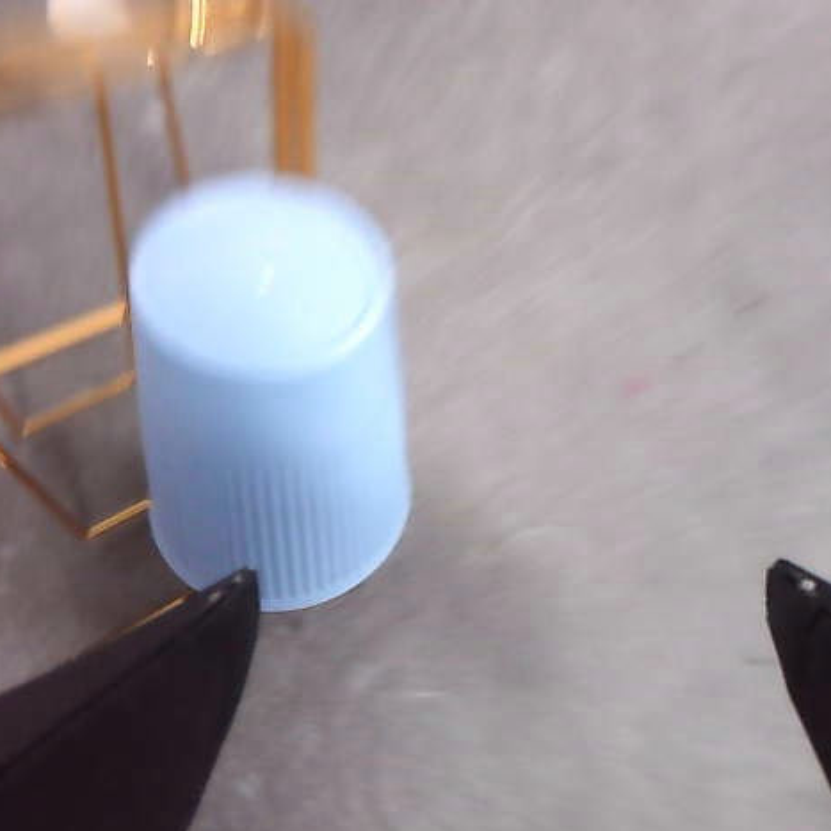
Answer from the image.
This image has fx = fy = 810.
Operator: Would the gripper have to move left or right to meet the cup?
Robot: From what I can see, left.
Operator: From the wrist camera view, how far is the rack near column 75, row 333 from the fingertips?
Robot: It's 0.278 m.
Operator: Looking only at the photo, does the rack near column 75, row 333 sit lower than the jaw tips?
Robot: No.
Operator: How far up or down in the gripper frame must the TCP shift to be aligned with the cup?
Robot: Offset is 0.020 m up.
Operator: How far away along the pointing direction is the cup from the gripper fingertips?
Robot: Roughly 0.053 m.
